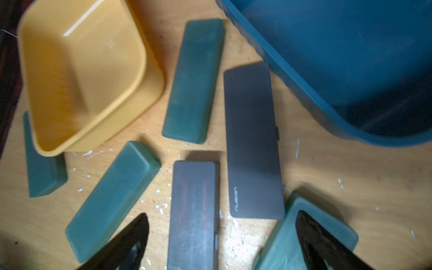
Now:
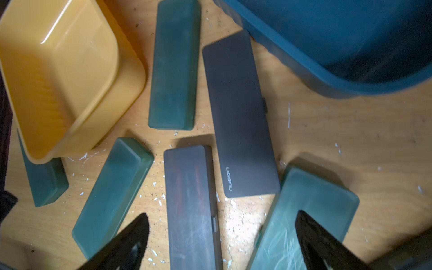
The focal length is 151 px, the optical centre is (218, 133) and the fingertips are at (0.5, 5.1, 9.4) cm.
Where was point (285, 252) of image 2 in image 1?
out of view
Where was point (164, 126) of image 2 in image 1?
[177, 137]
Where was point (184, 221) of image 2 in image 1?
[186, 234]
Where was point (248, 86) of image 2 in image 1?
[264, 114]
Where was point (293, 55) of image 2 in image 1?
[306, 92]
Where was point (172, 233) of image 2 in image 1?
[171, 245]
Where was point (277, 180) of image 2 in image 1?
[283, 206]
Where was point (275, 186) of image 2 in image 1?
[280, 212]
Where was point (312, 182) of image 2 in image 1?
[315, 213]
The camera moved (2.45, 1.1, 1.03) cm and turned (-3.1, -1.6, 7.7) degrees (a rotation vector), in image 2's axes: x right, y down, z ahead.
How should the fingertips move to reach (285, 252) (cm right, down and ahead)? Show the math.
Same point in image 1: out of view, so can't triangulate
Depth ≈ 16.5 cm
Right of the camera ≈ 7.3 cm
Down from the camera ≈ 12.1 cm
From the fingertips = (right, down, depth) - fingertips = (7.3, 12.1, 16.5) - (0.5, 5.1, 9.4) = (6.8, 7.0, 7.1) cm
Would closing now pinch that exact spot? no
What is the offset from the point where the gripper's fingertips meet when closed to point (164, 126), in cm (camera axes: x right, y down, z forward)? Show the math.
Same point in image 1: (177, 137)
Lens distortion: small
Corrected for the turn = (177, 137) rotated by (3.1, 1.6, -7.7) degrees = (182, 134)
Shift in x = 182 - 164 = 18 px
Pixels from centre = 182 - 218 = -36 px
Depth = (focal length × move right - pixels from centre × move ahead) / shift = (151 × 2.45 - (-36) × 1.03) / 18 = (369.95 - (-37.08)) / 18 = 407.03 / 18 = 22.6 cm
Right of the camera = (x - centre x) × depth / focal length = (164 - 218) × 22.6 / 151 = -8.1 cm
Down from the camera = (y - centre y) × depth / focal length = (126 - 133) × 22.6 / 151 = -1.0 cm
From the fingertips = (right, down, depth) - fingertips = (-8.1, -1.0, 22.6) - (0.5, 5.1, 9.4) = (-8.6, -6.1, 13.2) cm
Would closing now pinch that exact spot? no
